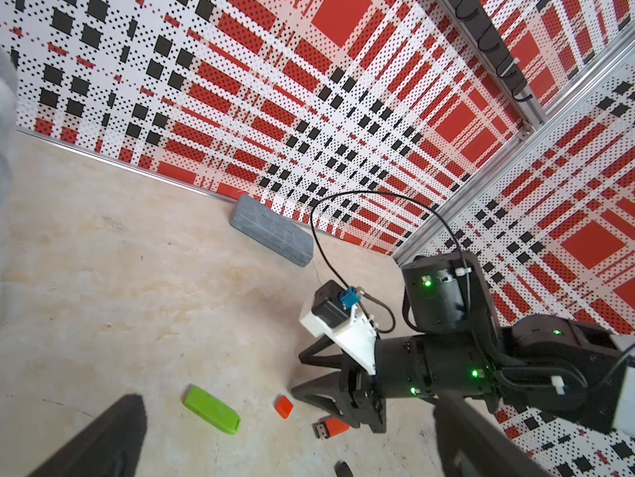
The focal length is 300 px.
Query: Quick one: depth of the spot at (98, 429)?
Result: ~2.8 in
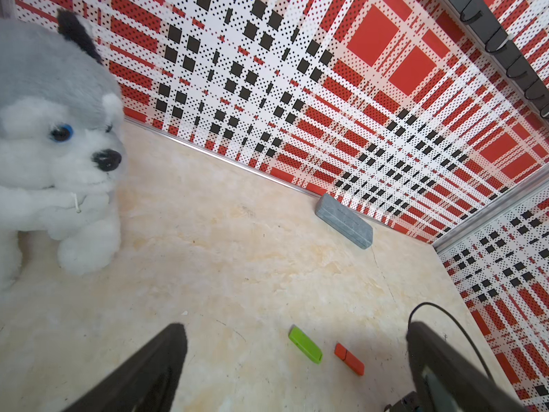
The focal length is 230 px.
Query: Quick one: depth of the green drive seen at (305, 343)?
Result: ~13.7 in
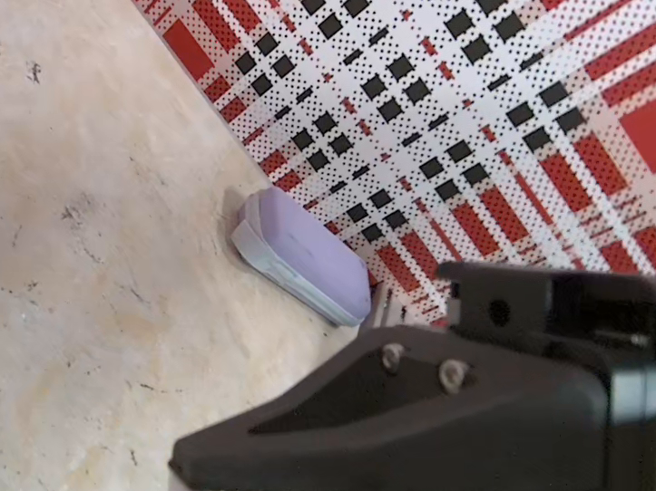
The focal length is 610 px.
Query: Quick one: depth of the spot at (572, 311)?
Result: ~6.4 in
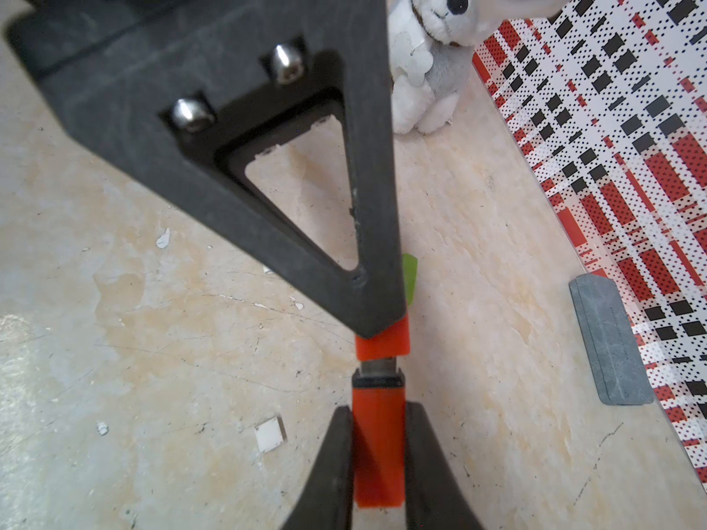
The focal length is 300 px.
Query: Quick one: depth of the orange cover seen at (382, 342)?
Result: ~3.4 in
